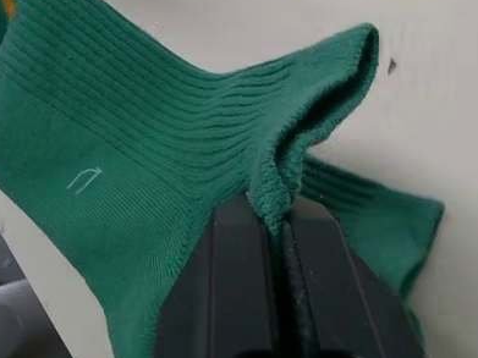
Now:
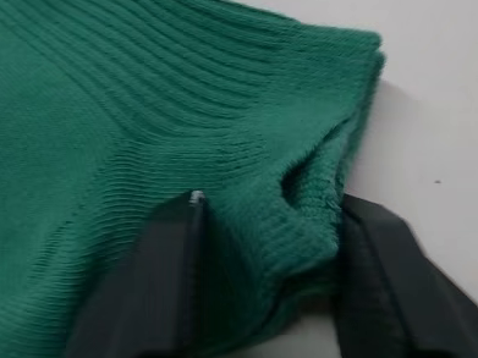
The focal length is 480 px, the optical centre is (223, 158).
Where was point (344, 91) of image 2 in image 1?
[418, 250]
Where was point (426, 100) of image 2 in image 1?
out of view
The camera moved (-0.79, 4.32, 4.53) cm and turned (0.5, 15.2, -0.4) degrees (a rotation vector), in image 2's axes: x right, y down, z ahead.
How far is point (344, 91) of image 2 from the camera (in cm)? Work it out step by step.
In image 1: (418, 250)
Lens distortion: small
Corrected for the turn = (418, 250) rotated by (-0.5, -15.2, 0.4) degrees = (281, 249)
Disparity in y = 249 - 91 = 158 px
Pixels from centre = 249 - 158 = 91 px
Depth = (focal length · move down - pixels from centre · move ahead) / disparity = (480 · 4.32 - 91 · 4.53) / 158 = (2073.6 - 412.23) / 158 = 1661.37 / 158 = 10.5 cm
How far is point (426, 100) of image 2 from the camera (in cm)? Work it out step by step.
In image 1: out of view, so can't triangulate
Estimated depth ≈ 11.2 cm
